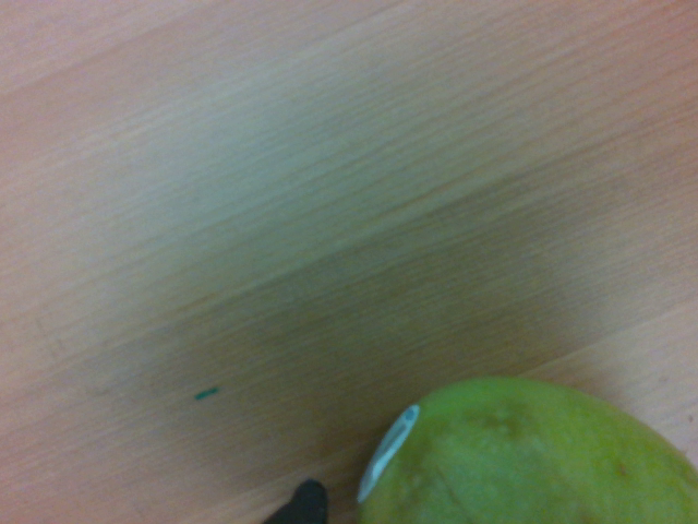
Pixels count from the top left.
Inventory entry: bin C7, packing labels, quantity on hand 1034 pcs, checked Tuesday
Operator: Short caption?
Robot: Green fruit on a wood-grain surface
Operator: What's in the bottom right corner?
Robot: A green fruit
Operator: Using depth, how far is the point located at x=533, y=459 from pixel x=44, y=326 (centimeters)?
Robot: 9.5cm
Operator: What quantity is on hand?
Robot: 1034 pcs
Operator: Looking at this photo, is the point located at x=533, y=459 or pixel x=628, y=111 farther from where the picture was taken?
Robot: pixel x=628, y=111
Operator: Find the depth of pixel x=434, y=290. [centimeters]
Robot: 13.6cm
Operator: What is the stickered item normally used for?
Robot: Eating
